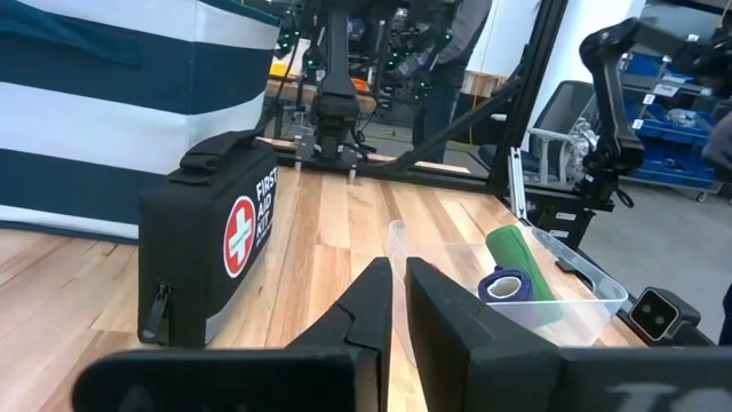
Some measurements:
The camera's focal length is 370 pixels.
The blue roll seen at (504, 286): how long? Tell me briefly.
Answer: About 1.6 inches, I think.
Jaw opening for the blue roll seen at (504, 286)? Tell me briefly.
Answer: 1.0 inches, roughly.
